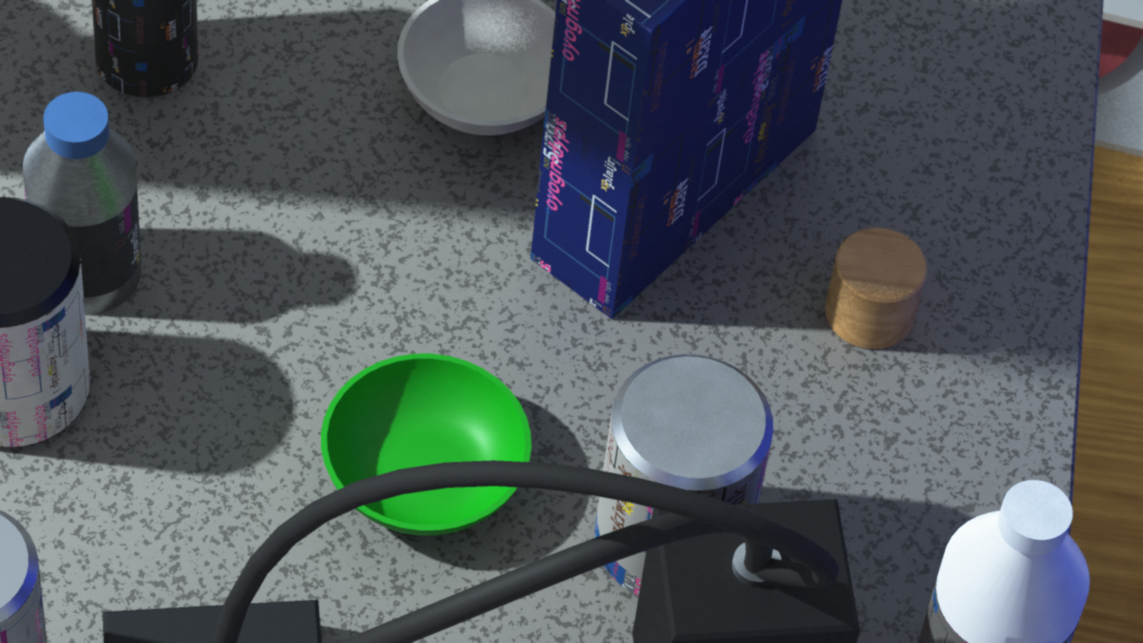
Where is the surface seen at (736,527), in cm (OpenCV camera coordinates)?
(6.5, 8.2, 140.5)

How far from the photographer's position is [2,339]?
63.67 inches

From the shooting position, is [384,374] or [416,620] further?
[384,374]

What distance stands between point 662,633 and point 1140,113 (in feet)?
4.895

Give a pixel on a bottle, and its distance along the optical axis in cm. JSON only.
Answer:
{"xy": [90, 194], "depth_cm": 167.1}

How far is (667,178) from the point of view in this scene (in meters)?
1.706

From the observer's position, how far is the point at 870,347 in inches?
69.37

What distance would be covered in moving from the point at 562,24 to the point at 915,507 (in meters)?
0.298

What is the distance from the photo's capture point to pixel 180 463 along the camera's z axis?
1698mm

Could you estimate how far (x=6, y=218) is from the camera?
163.9cm

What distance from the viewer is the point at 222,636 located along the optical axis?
5.094 ft

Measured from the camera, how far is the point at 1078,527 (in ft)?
8.929

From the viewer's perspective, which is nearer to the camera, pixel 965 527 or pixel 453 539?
pixel 965 527

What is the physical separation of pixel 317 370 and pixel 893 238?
0.959ft

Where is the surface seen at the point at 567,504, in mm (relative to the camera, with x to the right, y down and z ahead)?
(-2, 88, 1700)

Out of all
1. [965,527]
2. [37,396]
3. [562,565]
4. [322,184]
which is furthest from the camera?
[322,184]

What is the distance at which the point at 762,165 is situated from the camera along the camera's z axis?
180.6 cm

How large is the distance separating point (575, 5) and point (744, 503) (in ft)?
0.788
